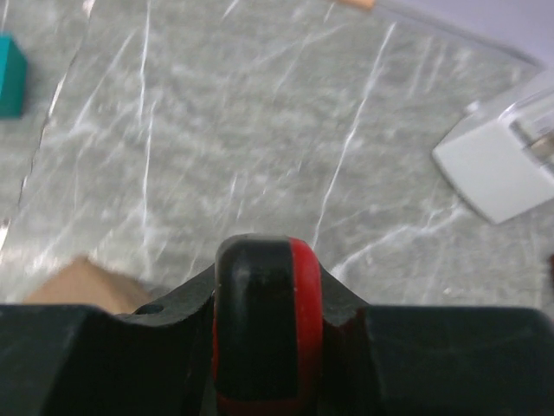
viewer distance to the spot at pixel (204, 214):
0.253 m.
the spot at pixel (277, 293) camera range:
0.071 m.
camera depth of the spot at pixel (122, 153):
0.249 m.
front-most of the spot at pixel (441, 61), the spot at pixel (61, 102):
The spot at pixel (61, 102).
